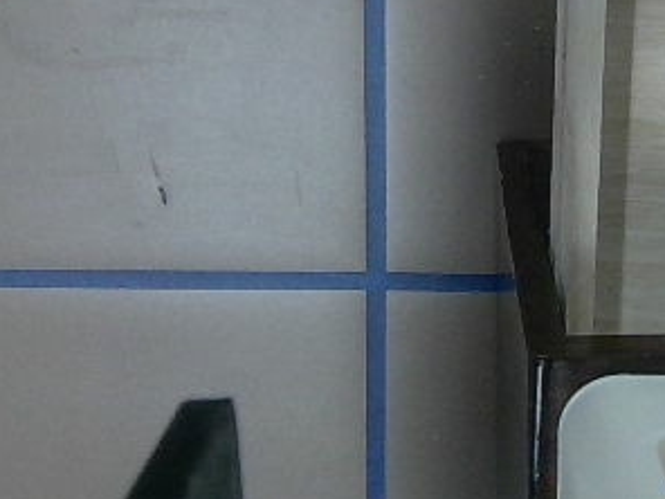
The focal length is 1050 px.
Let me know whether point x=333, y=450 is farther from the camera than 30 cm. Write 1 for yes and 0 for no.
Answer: 1
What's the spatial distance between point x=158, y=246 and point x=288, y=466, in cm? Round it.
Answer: about 14 cm
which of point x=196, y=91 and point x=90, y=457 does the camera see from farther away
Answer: point x=90, y=457
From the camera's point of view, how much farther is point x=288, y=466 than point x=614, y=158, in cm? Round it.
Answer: about 22 cm
